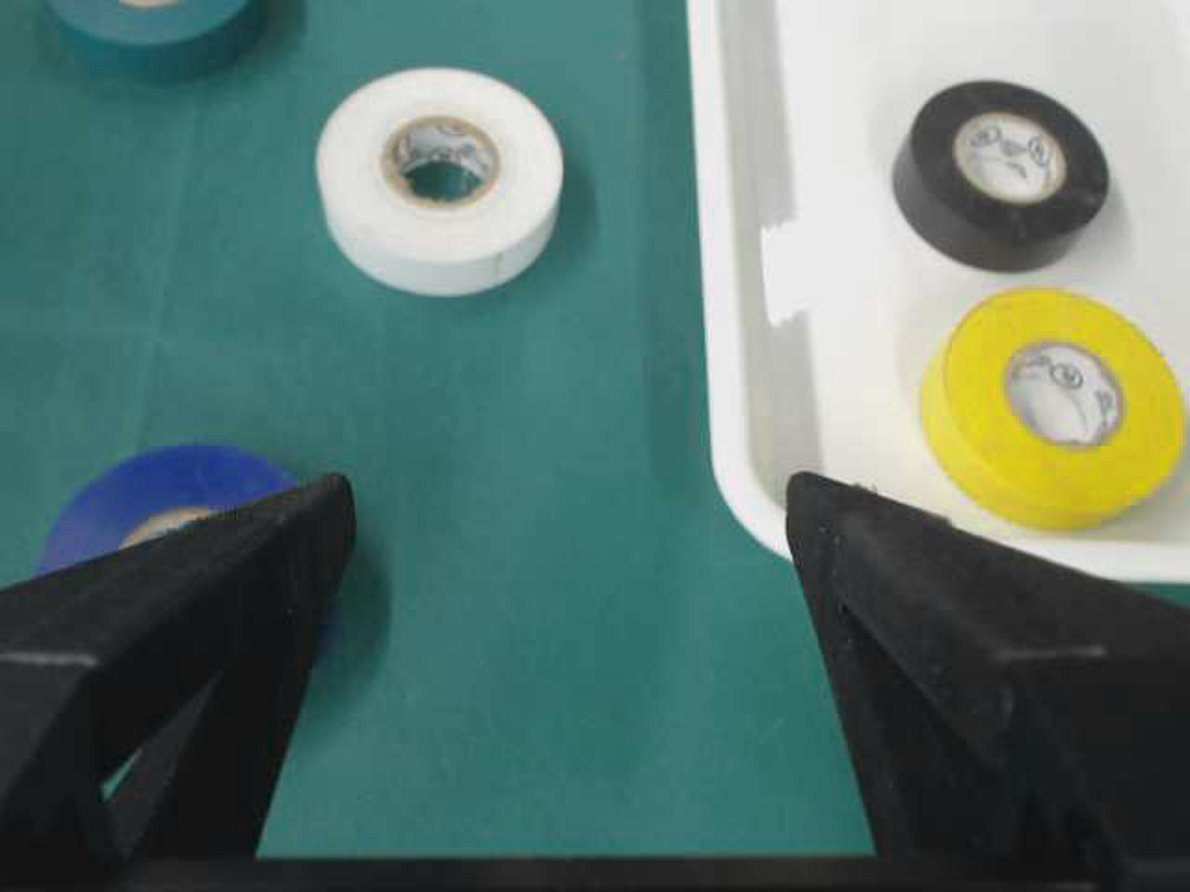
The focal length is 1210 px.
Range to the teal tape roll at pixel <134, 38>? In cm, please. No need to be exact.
approx. 38 cm
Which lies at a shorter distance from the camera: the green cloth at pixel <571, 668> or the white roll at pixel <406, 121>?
the green cloth
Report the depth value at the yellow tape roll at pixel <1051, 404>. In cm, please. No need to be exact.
approx. 36 cm
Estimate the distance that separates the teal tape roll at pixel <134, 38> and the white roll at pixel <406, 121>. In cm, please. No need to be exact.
approx. 9 cm
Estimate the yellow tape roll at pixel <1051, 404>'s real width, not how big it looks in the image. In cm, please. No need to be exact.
approx. 7 cm
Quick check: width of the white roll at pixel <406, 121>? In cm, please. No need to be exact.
approx. 7 cm
